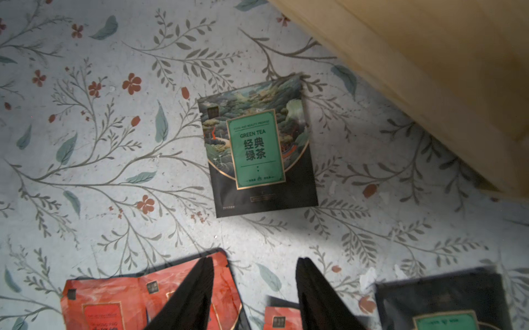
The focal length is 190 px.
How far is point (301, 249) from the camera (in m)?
0.143
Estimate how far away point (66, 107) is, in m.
0.165
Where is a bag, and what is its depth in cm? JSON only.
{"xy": [254, 121], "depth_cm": 14.1}
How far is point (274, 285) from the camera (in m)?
0.147
